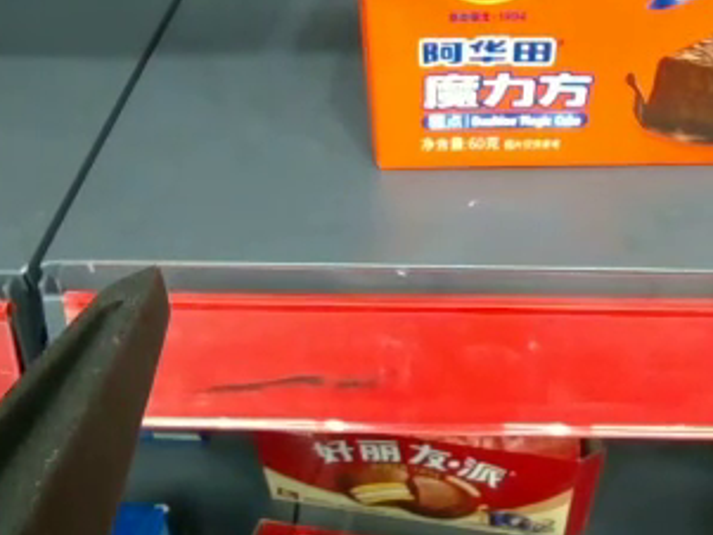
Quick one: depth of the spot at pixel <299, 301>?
The distance from the camera to the spot at pixel <299, 301> is 21.9 centimeters.
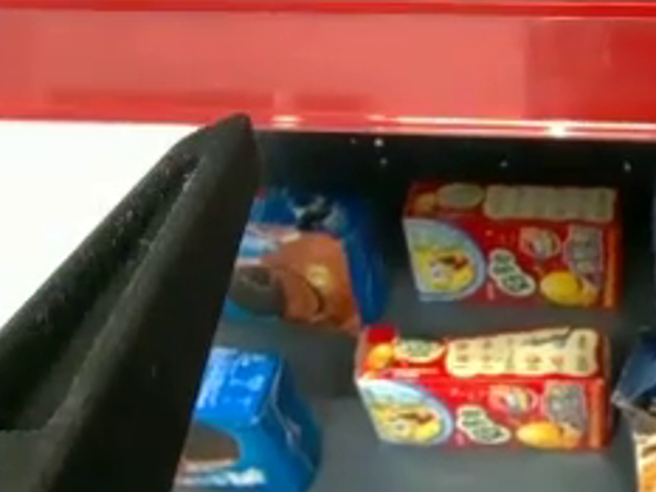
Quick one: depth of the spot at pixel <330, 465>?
The distance from the camera to the spot at pixel <330, 465> is 60.0 centimeters.
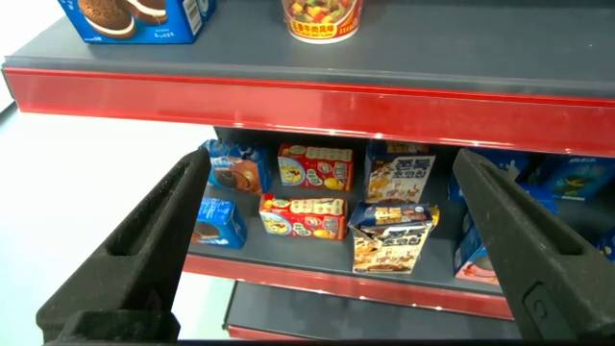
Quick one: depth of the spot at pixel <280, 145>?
The distance from the camera to the spot at pixel <280, 145> is 63.8 centimeters.
